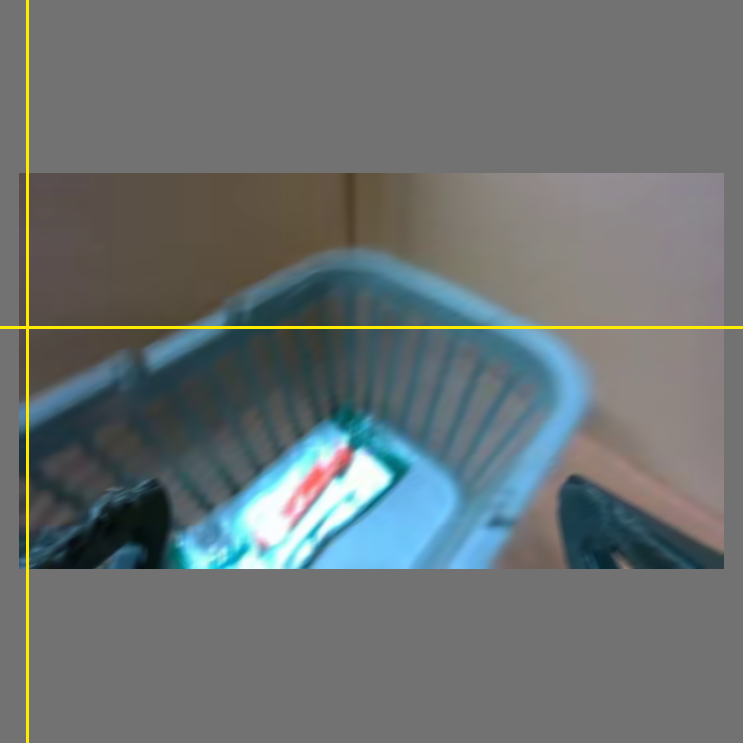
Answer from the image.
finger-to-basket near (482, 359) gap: 284mm.
